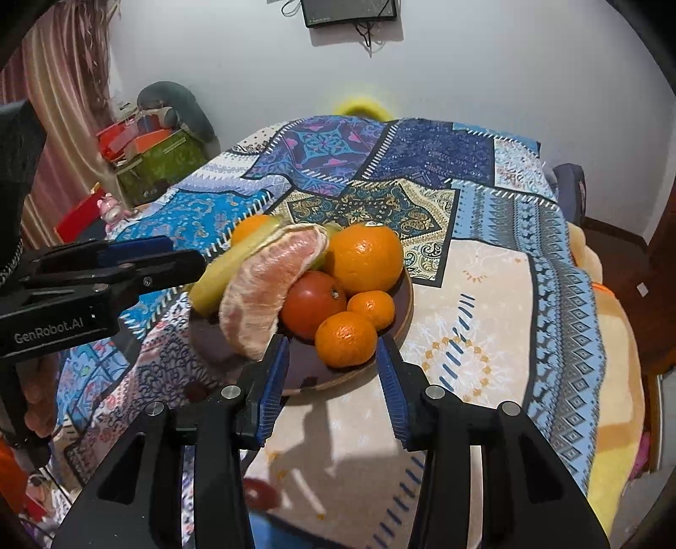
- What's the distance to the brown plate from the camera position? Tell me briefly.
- About 18 centimetres.
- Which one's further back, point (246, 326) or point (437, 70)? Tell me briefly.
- Point (437, 70) sits farther back.
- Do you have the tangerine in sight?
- yes
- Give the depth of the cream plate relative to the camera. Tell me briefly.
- I can't find the cream plate in this picture.
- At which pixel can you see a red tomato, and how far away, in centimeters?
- (312, 304), 17 centimetres
